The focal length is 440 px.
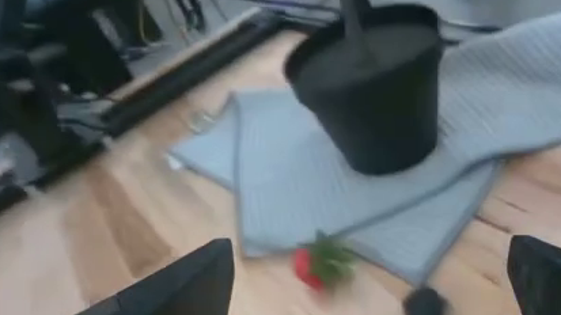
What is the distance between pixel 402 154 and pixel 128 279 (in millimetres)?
250

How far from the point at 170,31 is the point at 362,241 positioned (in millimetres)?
3766

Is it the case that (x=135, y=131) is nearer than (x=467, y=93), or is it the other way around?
(x=467, y=93)

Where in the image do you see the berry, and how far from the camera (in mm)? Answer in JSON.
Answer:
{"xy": [425, 310], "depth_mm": 229}

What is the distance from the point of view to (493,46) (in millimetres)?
374

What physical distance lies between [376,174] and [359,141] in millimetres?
37

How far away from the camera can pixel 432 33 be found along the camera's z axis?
306 mm

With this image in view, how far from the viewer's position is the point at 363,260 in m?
0.295

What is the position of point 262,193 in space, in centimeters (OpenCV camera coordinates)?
(-1.4, 3.2, 39.0)

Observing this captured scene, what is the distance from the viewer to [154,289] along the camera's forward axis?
0.257 feet

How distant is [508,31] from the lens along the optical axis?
0.362m

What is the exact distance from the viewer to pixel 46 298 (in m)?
0.411

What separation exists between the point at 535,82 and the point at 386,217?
17.6cm

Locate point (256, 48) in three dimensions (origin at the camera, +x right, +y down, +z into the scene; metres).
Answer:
(-0.034, -0.163, 0.678)

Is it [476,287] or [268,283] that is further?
[268,283]

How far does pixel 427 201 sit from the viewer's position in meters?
0.307

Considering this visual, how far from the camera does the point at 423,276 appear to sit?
0.263 metres

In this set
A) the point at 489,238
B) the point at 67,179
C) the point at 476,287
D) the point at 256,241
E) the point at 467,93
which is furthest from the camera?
the point at 67,179

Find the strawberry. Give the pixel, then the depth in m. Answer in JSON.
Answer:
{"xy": [317, 264], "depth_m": 0.276}
